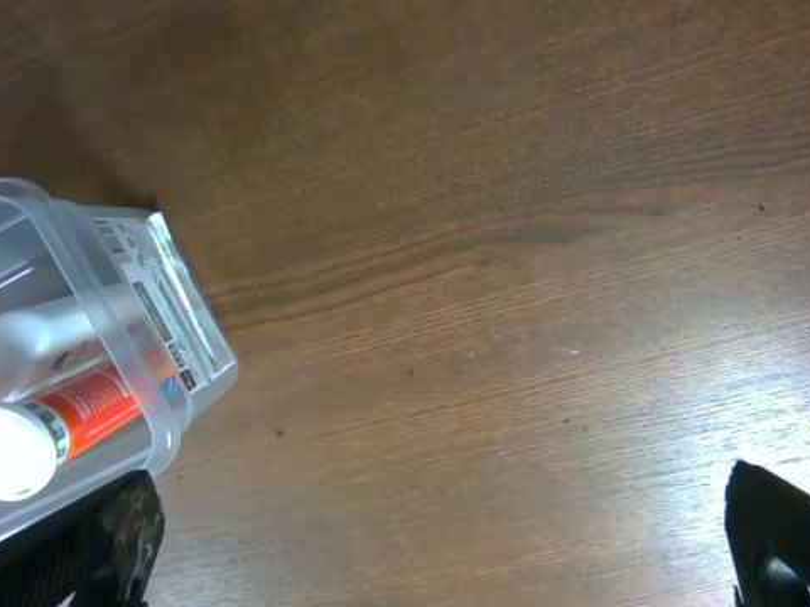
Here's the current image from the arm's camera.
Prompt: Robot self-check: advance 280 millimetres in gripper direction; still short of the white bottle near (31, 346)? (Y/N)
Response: N.

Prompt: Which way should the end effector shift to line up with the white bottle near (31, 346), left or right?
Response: Left.

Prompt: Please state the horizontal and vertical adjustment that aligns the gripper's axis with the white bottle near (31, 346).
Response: Left 159 millimetres, down 37 millimetres.

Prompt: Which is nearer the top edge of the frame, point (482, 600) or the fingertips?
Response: The fingertips.

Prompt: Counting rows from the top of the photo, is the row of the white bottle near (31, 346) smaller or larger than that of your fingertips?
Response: Smaller.

